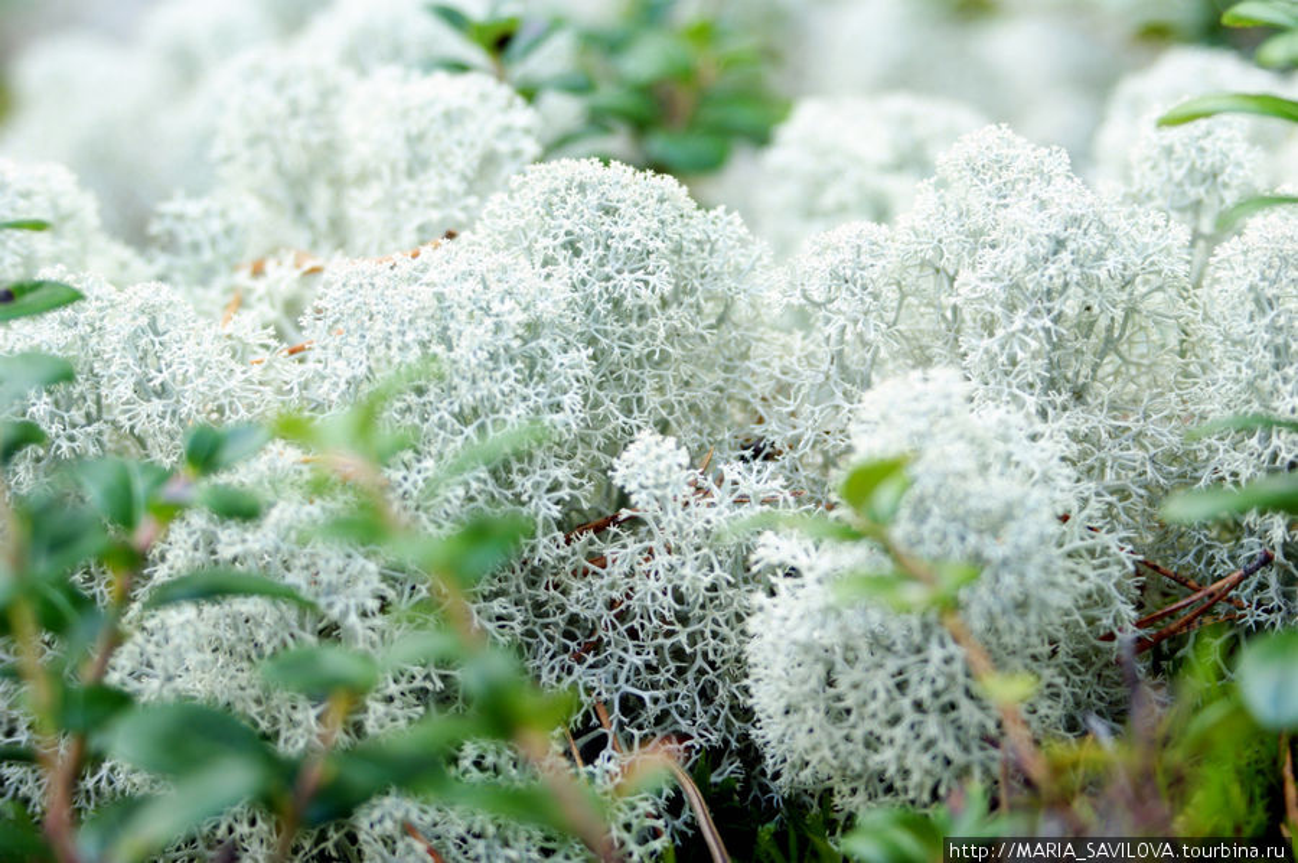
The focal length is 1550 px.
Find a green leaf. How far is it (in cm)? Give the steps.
Pixel: (390, 765)
Opposite edges: (306, 808), (476, 722)
Size in the image = √((476 - 306)² + (808 - 722)²) = 191 px
Real size ≈ 2.4 cm
Depth = focal length × real size / size in the image = 1550 × 2.4 / 191 = 19.5 cm
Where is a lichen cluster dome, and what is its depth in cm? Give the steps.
Pixel: (904, 664)
Opposite edges: (818, 790), (1047, 430)
Size in the image = √((1047 - 818)² + (790 - 430)²) = 427 px
Real size ≈ 6.2 cm
Depth = focal length × real size / size in the image = 1550 × 6.2 / 427 = 22.5 cm
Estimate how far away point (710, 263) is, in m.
0.29
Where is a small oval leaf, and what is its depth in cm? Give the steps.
Pixel: (322, 671)
Opposite edges: (261, 668), (377, 673)
Size in the image = √((377 - 261)² + (673 - 668)²) = 116 px
Real size ≈ 1.4 cm
Depth = focal length × real size / size in the image = 1550 × 1.4 / 116 = 18.7 cm
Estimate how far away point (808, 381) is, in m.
0.28
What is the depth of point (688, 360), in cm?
29.3
